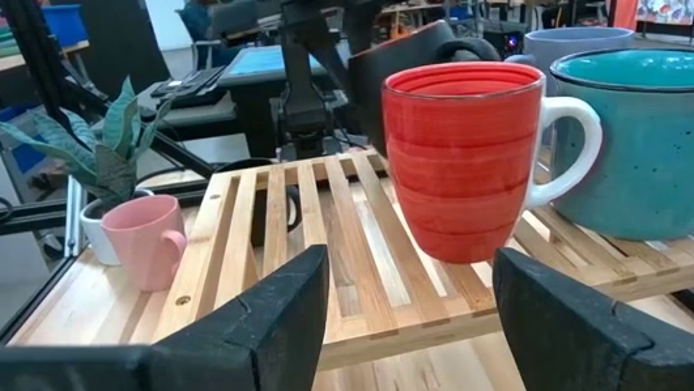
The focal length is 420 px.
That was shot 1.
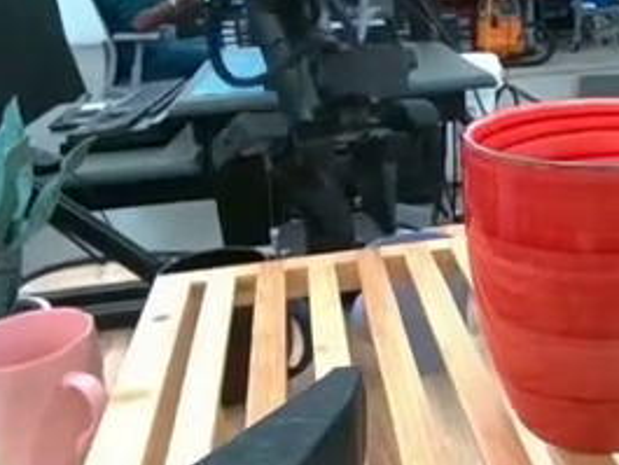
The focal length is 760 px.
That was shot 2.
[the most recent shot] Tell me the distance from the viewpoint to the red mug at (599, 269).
8.2 in
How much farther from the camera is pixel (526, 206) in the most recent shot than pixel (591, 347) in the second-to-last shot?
6.0 in
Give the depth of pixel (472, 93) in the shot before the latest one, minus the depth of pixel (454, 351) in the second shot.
-2.9 in
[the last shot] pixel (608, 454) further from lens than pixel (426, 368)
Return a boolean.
false
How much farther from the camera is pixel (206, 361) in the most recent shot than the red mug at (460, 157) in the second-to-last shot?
6.1 in
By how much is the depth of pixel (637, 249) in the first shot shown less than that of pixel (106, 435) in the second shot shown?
2.7 in
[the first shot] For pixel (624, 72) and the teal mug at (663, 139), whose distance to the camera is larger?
pixel (624, 72)
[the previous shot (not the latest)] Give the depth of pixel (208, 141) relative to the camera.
50.6 in
